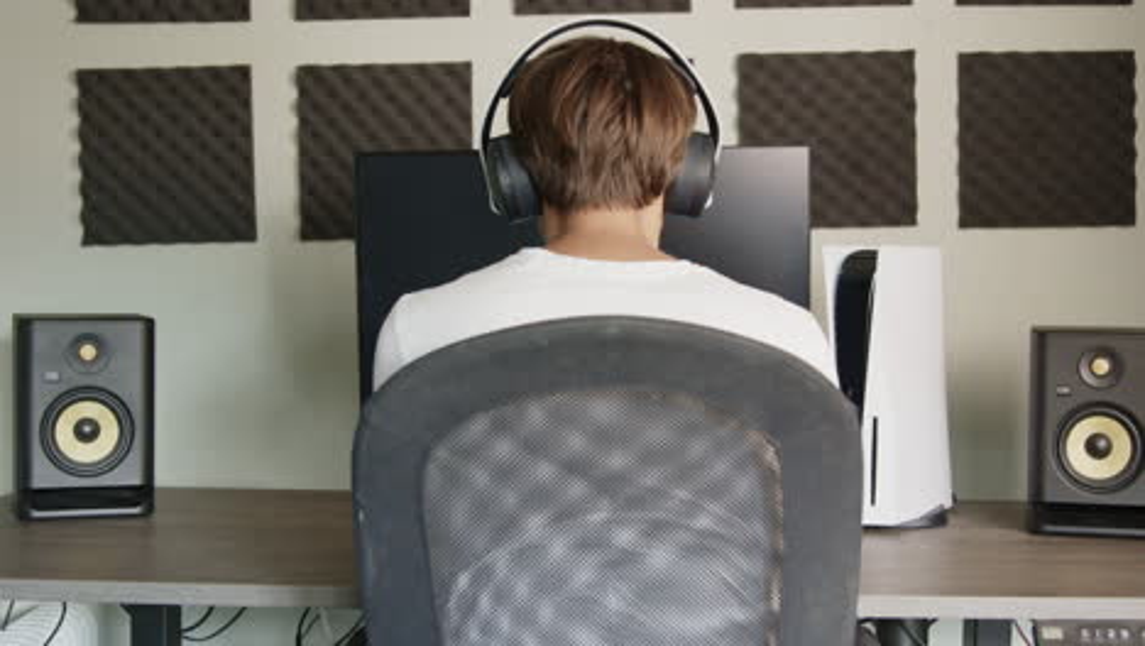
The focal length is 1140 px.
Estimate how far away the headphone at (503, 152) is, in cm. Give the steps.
Edge pixels: (480, 128), (720, 128)
True size across the view: about 26.6 cm
Size in pixels = 720 - 480 = 240 px
Distance from the camera = focal length * true size / size in pixels = 1140 * 26.6 / 240 = 126.3 cm
